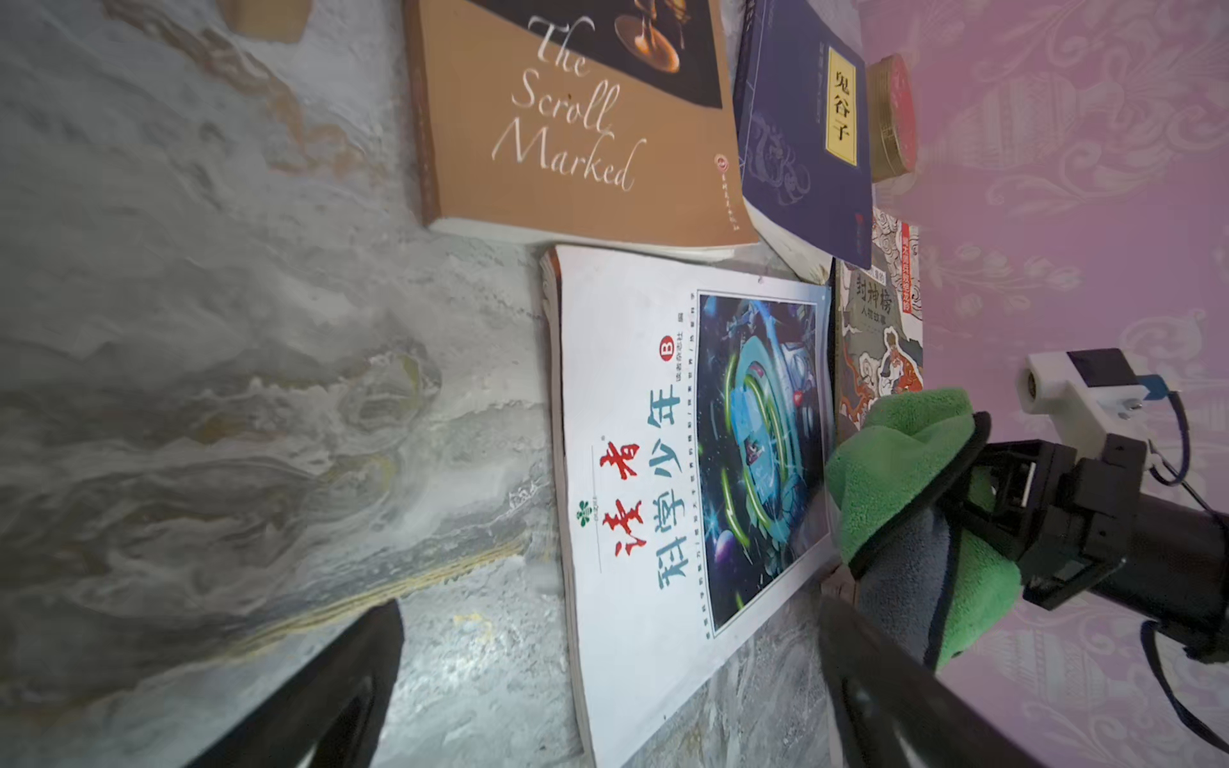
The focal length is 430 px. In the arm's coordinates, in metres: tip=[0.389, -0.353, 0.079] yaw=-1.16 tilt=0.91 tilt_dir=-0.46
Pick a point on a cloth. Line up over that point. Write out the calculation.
Cloth: pixel (936, 582)
Spot straight below the gripper: (474, 554)
Offset right in the picture ≈ 0.227 m
Offset up in the picture ≈ -0.045 m
Picture right, in the arm's axes = (cos(yaw), sin(yaw)) = (cos(-1.16), sin(-1.16)) = (0.399, -0.917)
Picture up, in the arm's axes = (-sin(yaw), cos(yaw)) = (0.917, 0.399)
Move = offset right × picture right + offset up × picture up = 0.227 × (0.399, -0.917) + (-0.045) × (0.917, 0.399) = (0.049, -0.226) m
Goal = tip + move = (0.389, -0.353) + (0.049, -0.226) = (0.438, -0.579) m
Distance to move = √(0.049² + (-0.226)²) = 0.231 m
Lined up already (within 0.02 m)? 0.231 ≥ 0.02, so no
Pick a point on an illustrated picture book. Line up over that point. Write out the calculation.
Illustrated picture book: pixel (881, 292)
Spot straight below the gripper: (474, 554)
Offset right in the picture ≈ 0.414 m
Offset up in the picture ≈ 0.150 m
Picture right, in the arm's axes = (cos(yaw), sin(yaw)) = (cos(-1.16), sin(-1.16)) = (0.399, -0.917)
Picture up, in the arm's axes = (-sin(yaw), cos(yaw)) = (0.917, 0.399)
Move = offset right × picture right + offset up × picture up = 0.414 × (0.399, -0.917) + 0.150 × (0.917, 0.399) = (0.303, -0.320) m
Goal = tip + move = (0.389, -0.353) + (0.303, -0.320) = (0.692, -0.673) m
Distance to move = √(0.303² + (-0.320)²) = 0.441 m
Lined up already (within 0.02 m)? 0.441 ≥ 0.02, so no
